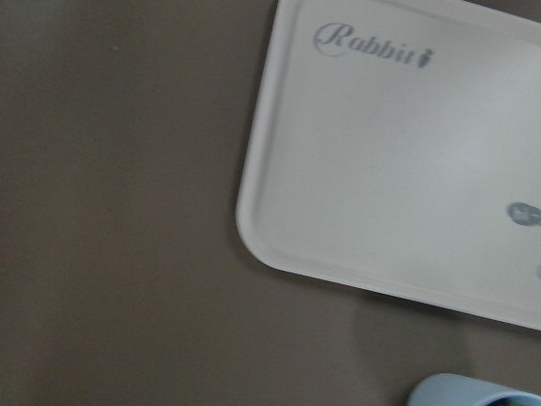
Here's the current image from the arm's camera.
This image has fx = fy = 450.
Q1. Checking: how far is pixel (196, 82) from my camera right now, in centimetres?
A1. ~32.2 cm.

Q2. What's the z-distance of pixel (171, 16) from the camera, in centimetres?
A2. ~32.8 cm.

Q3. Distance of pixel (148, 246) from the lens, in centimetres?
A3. ~30.3 cm.

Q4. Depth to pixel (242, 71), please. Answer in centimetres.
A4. ~32.5 cm.

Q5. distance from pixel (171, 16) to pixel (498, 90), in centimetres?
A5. ~24.7 cm.

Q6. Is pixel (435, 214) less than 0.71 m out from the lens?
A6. Yes.

